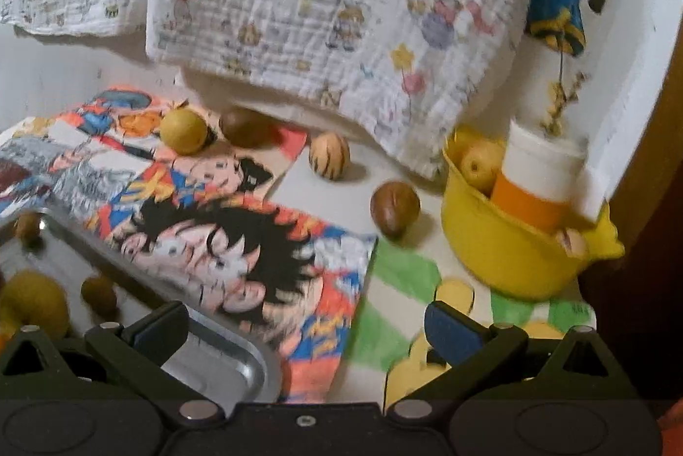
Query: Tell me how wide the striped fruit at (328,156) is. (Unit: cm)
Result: 4.9
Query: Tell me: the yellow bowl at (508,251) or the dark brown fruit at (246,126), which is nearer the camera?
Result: yellow bowl
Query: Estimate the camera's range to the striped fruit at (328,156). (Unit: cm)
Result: 42.1
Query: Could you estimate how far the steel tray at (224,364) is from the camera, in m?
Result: 0.227
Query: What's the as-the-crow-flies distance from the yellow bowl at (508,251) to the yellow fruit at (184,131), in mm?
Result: 369
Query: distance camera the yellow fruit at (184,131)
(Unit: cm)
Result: 41.0
